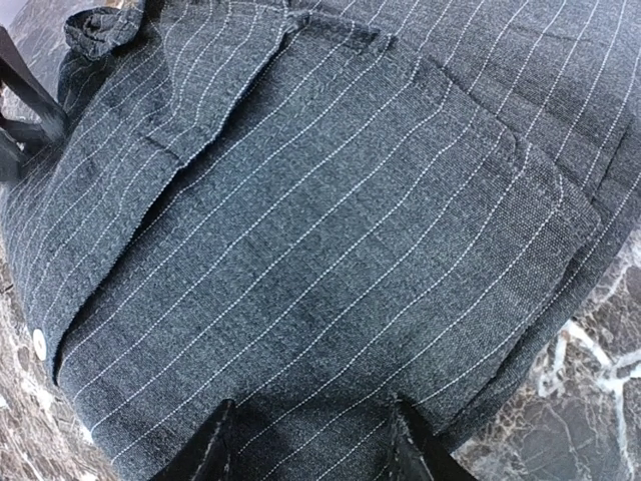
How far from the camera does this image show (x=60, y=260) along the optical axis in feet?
0.412

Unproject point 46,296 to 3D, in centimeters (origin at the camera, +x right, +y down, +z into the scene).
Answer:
(-12.1, 2.5, 12.3)

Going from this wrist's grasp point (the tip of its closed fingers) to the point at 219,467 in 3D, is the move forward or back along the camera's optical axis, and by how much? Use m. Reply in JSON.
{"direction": "back", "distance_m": 0.020}

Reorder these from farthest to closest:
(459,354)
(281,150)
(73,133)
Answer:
(73,133) → (281,150) → (459,354)

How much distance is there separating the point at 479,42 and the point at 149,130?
14.7 cm

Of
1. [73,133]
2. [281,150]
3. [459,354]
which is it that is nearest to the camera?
[459,354]

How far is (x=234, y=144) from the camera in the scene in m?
0.126

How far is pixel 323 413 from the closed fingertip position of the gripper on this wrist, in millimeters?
4

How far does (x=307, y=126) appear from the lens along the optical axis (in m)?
0.122

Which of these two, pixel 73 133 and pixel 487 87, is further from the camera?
pixel 73 133

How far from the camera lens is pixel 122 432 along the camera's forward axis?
0.102 metres

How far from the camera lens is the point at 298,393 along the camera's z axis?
9.9 centimetres

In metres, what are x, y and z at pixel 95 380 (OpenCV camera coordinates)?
(-0.085, 0.055, 0.109)

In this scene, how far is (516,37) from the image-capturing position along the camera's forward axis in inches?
4.21

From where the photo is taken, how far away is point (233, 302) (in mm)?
111

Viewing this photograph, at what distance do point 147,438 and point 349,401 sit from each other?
7.4cm

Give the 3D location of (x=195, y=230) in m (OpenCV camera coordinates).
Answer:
(-0.042, -0.004, 0.120)

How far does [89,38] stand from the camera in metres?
0.158

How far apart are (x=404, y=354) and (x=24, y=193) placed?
0.696ft

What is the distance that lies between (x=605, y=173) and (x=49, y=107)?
23.3 centimetres

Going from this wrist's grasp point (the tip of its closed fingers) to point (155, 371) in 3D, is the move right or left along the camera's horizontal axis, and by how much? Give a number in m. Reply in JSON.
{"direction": "left", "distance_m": 0.056}

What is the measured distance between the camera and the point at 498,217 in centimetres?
9.7

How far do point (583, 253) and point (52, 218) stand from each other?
0.220 m

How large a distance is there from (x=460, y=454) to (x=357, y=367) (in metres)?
0.048

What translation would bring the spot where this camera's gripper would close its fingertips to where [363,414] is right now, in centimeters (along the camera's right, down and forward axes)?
(1.5, 0.1, 0.1)

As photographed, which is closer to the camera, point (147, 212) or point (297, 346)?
point (297, 346)
